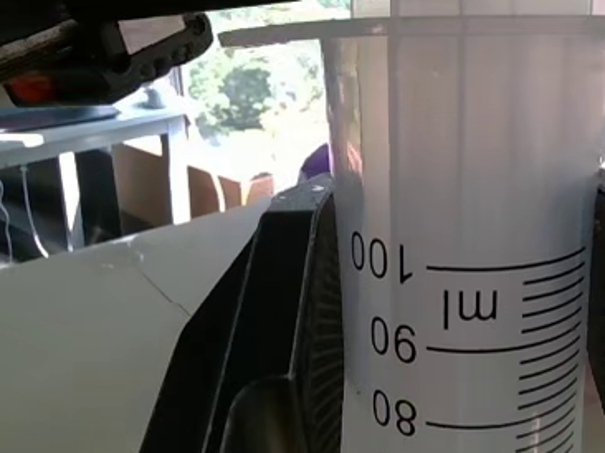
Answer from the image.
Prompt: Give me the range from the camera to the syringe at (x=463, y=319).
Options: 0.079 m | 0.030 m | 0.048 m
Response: 0.079 m

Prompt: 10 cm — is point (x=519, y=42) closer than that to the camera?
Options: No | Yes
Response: Yes

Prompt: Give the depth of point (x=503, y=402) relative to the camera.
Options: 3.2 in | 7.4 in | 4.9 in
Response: 3.2 in

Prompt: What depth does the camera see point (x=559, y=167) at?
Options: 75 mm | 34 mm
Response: 75 mm

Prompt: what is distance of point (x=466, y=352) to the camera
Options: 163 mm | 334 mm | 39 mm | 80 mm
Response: 80 mm

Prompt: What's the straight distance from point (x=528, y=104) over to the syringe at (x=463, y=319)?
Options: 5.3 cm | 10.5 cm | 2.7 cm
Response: 2.7 cm

